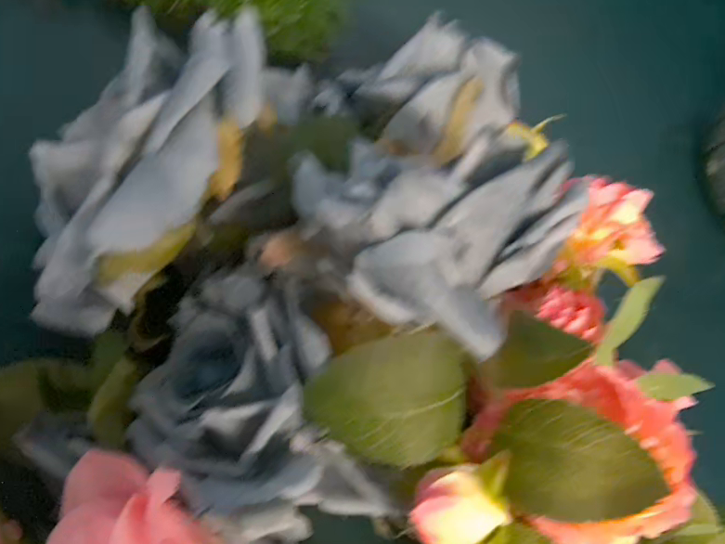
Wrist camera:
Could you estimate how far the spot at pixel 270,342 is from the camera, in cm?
17.5 centimetres
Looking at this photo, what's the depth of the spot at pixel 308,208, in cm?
18.5 centimetres
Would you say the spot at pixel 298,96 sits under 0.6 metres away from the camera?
Yes
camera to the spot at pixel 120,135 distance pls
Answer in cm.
16.8 centimetres
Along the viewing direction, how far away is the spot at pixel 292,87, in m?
0.245 metres
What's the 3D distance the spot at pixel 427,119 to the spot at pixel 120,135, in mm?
120 millimetres
